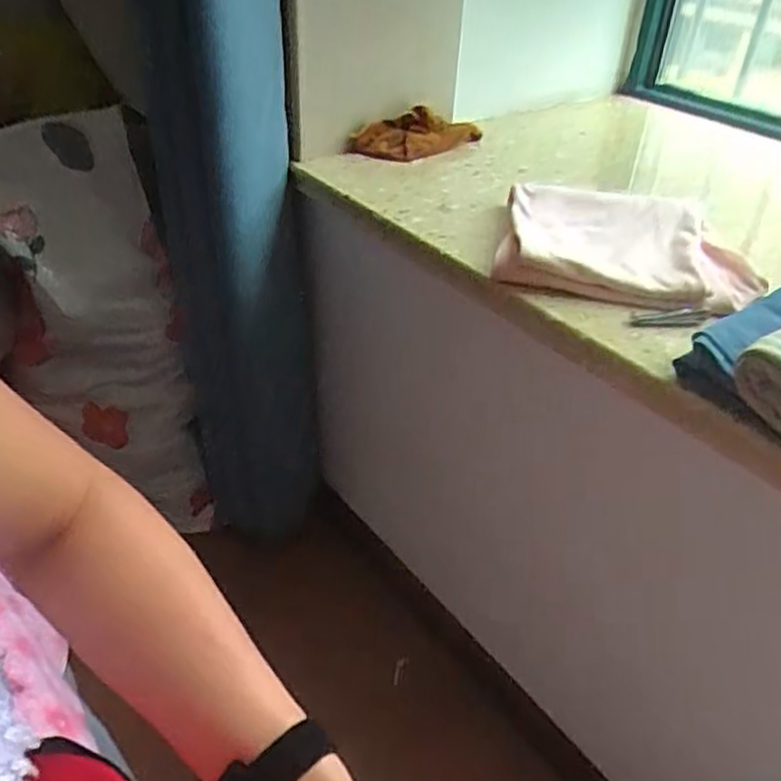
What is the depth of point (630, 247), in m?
0.73
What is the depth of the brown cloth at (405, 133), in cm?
104.1
